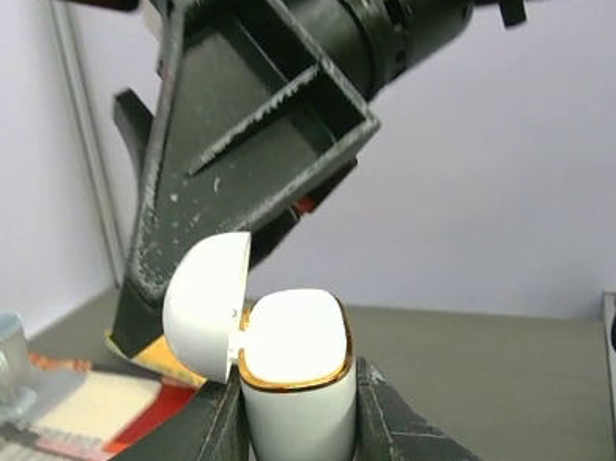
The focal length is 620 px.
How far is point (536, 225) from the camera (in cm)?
74.7
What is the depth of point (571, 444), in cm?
51.0
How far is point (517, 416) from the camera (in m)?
0.555
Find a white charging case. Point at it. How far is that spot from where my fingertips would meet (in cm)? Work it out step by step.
Where the fingertips would meet: pixel (301, 376), depth ≈ 14.9 cm
White charging case: pixel (287, 346), depth ≈ 11.8 cm
Forward = object depth - fingertip depth = 11.8 - 14.9 = -3.1 cm
Right of the fingertips ≈ -0.3 cm
Down from the fingertips ≈ -1.0 cm
Total distance = √(forward² + right² + down²) = √((-3.1)² + (-0.3)² + (-1.0)²) = 3.3 cm
